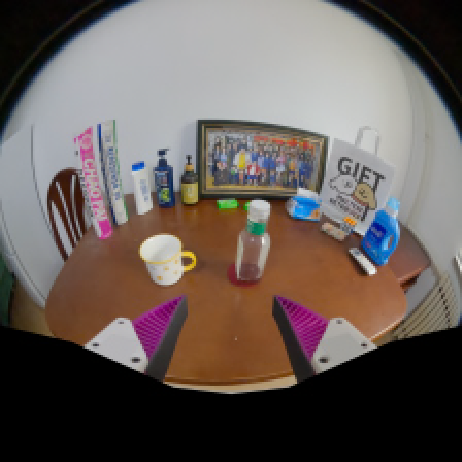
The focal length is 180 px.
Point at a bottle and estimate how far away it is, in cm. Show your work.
Location: (252, 242)
Endpoints: (238, 241), (269, 241)
Size in the image = 269 - 238 = 31 px
Actual size ≈ 6.1 cm
Depth = focal length · actual size / size in the image = 180 · 6.1 / 31 = 35.4 cm
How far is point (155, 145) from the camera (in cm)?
69.3
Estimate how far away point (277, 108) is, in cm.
65.8
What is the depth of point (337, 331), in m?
0.079
